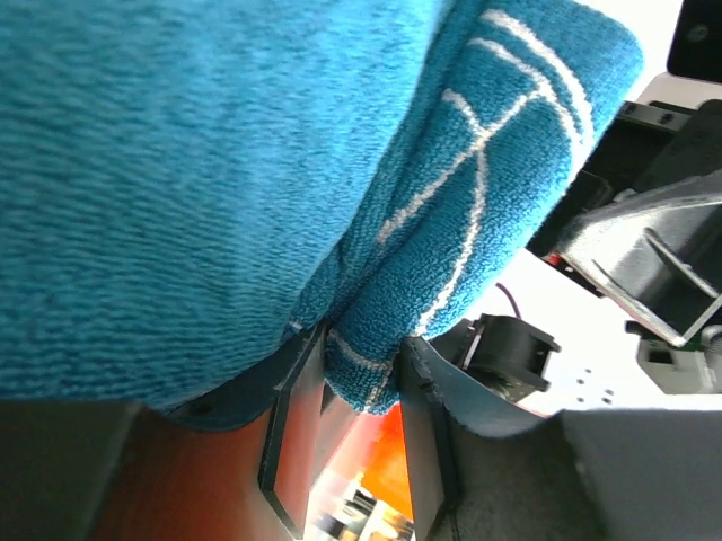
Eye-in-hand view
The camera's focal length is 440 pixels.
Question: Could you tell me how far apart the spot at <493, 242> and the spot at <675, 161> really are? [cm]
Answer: 13.3 cm

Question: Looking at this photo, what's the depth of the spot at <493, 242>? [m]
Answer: 0.132 m

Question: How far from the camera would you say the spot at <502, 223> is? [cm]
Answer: 13.1 cm

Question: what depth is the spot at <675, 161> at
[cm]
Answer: 20.1 cm

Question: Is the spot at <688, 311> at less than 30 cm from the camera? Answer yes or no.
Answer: yes

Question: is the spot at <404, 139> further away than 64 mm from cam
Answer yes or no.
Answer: yes

